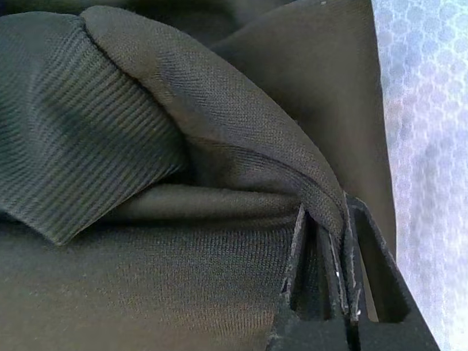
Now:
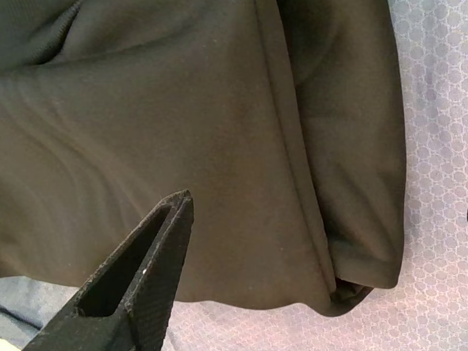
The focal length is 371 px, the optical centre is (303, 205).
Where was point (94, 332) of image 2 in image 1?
on the gripper
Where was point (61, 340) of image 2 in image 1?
on the gripper
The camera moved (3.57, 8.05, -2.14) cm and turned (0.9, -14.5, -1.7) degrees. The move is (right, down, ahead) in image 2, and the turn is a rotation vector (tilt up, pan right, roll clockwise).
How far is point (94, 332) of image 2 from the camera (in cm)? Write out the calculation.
Match in image 1: it moves with the camera, so can't triangulate
Depth by eye ≈ 6.5 cm
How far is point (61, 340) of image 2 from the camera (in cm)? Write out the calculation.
Match in image 1: it moves with the camera, so can't triangulate
Depth by eye ≈ 6.3 cm
